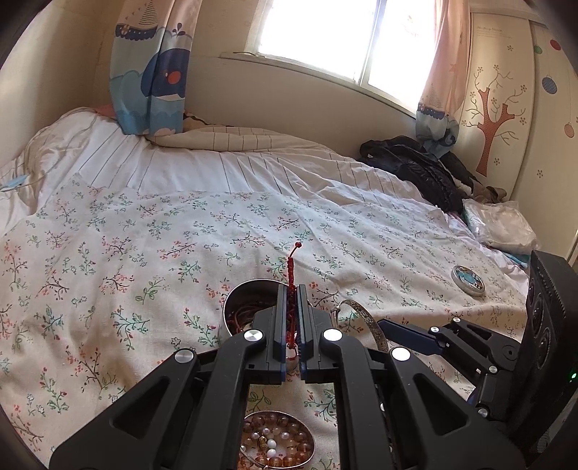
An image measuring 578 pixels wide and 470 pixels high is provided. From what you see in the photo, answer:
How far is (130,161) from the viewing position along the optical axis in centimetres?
51.1

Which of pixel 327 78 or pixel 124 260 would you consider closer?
pixel 124 260

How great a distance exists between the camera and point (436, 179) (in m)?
0.812

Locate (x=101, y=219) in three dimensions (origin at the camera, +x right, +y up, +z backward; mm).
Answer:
(-320, 28, -285)

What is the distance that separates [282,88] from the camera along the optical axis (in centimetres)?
89.0

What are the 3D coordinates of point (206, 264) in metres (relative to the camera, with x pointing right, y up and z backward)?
(-0.109, -0.039, -0.286)

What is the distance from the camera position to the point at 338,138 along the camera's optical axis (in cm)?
109.2

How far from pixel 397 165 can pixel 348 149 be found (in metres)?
0.360

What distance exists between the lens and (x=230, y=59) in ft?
2.458

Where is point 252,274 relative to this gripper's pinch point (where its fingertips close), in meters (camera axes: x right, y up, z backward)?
(-0.046, -0.019, -0.167)

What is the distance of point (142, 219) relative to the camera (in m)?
0.343

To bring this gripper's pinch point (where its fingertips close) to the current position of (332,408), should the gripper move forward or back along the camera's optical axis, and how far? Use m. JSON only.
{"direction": "forward", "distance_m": 0.037}

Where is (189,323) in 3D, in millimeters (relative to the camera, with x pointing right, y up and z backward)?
(-104, -94, -208)

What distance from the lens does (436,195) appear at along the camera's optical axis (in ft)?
2.598

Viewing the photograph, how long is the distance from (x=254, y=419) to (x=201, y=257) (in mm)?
217

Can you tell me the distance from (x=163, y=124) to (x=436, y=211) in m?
1.075

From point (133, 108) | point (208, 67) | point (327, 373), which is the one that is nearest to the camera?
point (327, 373)

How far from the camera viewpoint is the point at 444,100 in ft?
2.975

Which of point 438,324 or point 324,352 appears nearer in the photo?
point 324,352

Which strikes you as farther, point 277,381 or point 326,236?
point 326,236

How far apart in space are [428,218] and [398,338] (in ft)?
2.254

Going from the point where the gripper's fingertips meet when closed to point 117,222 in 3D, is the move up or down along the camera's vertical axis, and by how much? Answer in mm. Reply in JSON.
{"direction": "up", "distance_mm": 58}

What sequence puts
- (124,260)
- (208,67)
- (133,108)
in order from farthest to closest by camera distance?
(208,67)
(133,108)
(124,260)

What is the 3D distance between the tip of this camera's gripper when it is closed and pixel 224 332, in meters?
0.100

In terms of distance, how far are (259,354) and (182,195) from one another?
46.3cm

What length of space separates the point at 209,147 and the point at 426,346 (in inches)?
32.55

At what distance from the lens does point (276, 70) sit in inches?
32.91
